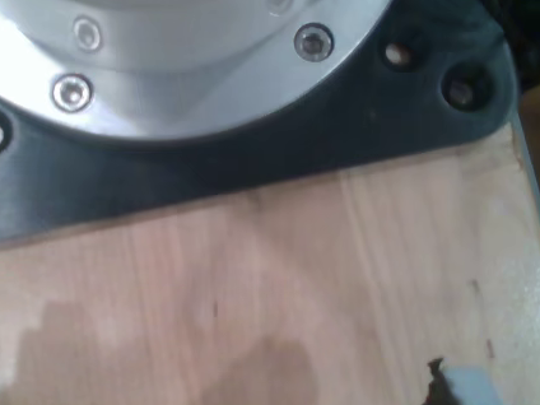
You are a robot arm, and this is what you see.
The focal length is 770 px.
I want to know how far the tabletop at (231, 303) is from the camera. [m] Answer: 0.176 m
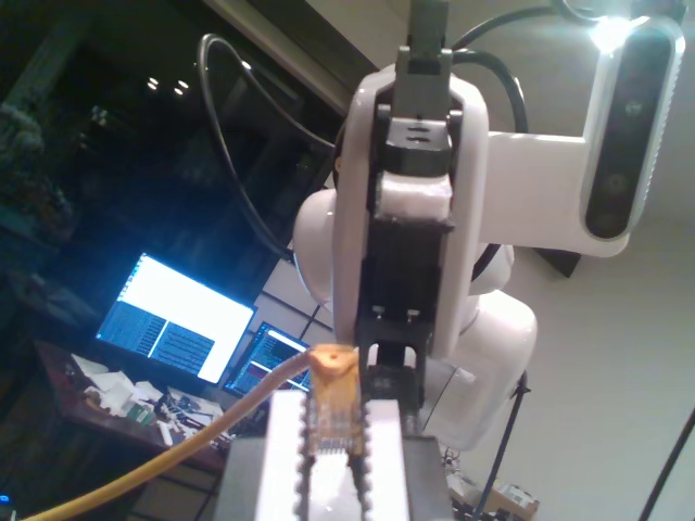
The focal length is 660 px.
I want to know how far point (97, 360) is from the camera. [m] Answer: 2.641 m
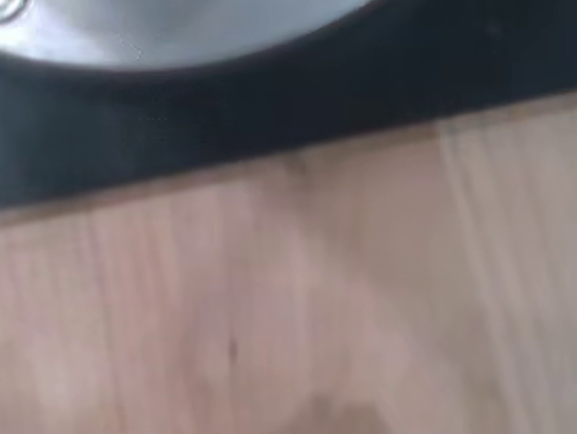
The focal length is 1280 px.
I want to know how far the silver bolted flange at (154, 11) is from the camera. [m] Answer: 0.164 m
